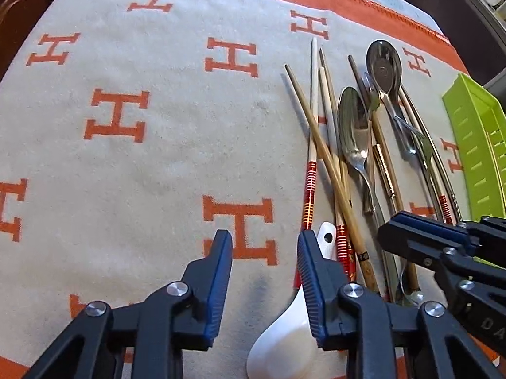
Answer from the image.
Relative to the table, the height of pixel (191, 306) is 7.8 cm.
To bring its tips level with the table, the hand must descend 3.8 cm.
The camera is 16.7 cm above the table.
